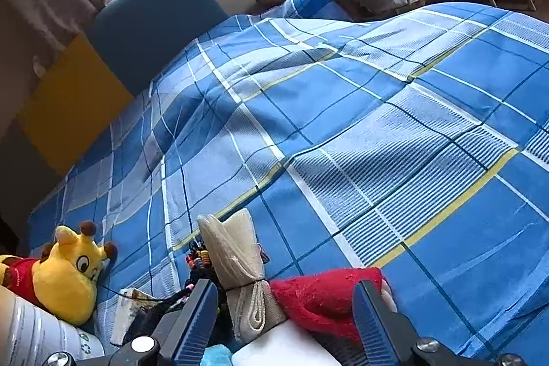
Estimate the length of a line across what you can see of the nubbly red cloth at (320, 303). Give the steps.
Actual size ≈ 4.1 cm
Edges: (313, 331), (329, 270)
Size in pixels = √((329 − 313)² + (331 − 270)²) = 63 px
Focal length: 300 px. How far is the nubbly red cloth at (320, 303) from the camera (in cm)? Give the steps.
Depth = focal length × actual size / size in pixels = 300 × 4.1 / 63 = 19.5 cm
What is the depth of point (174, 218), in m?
0.38
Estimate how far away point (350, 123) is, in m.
0.32
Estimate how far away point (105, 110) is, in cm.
77.1
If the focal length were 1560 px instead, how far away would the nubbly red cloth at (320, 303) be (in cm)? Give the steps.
Depth = focal length × actual size / size in pixels = 1560 × 4.1 / 63 = 101.5 cm
